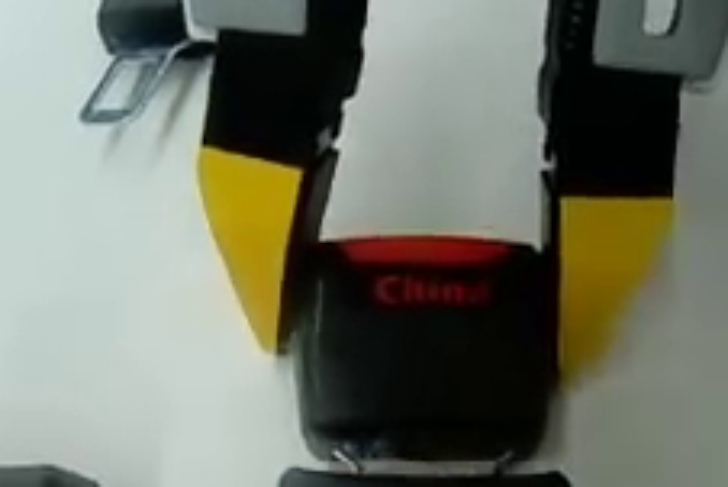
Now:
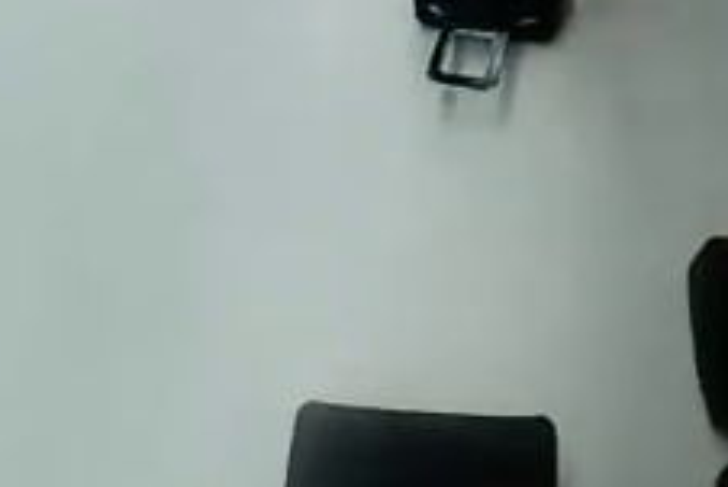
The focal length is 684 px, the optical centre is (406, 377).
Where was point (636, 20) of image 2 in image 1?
hidden
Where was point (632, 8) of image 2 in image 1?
out of view
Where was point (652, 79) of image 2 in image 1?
hidden
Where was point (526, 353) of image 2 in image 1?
[117, 392]
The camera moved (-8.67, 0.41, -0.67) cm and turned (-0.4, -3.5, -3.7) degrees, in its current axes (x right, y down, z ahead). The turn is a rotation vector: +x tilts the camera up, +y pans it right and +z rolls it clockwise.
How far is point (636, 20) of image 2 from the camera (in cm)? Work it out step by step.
Same point in image 1: hidden, so can't triangulate
Depth ≈ 21.1 cm
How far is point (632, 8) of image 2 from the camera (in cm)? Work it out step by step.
Same point in image 1: out of view, so can't triangulate
Depth ≈ 21.5 cm
